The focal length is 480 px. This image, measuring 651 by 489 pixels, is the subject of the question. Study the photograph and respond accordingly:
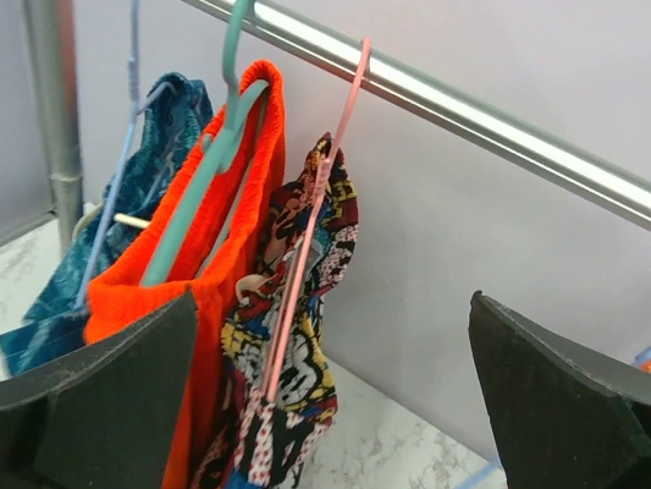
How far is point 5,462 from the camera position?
0.066 metres

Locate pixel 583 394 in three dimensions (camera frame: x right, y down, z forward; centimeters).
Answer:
(4.5, 2.6, 8.1)

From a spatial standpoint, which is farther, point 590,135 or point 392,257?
point 392,257

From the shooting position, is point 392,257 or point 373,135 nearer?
point 373,135

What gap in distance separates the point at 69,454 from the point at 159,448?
42 mm

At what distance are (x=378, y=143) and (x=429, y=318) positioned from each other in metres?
0.249

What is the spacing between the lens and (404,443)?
0.701 meters

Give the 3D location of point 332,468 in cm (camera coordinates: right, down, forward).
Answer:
(1.0, 30.4, 64.6)

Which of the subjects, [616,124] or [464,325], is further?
[464,325]

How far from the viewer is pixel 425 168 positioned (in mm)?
537

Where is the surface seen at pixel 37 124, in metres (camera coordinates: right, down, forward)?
(-0.475, -0.198, 0.792)

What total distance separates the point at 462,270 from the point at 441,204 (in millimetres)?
91

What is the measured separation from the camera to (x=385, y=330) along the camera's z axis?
0.694 m

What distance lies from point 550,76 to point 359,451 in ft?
1.750

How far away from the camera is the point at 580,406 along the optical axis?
0.082 metres

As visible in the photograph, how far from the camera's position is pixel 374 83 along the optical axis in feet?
0.808

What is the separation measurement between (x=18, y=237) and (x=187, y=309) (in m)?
0.788

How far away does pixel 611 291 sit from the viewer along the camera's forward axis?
0.504 metres

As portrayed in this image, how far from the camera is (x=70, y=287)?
0.359 m

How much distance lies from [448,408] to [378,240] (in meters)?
0.295

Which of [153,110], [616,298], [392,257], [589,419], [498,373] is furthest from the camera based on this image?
[392,257]

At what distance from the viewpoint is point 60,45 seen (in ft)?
1.053

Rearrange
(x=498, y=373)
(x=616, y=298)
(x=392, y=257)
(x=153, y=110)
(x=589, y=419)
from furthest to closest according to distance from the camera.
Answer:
(x=392, y=257)
(x=616, y=298)
(x=153, y=110)
(x=498, y=373)
(x=589, y=419)
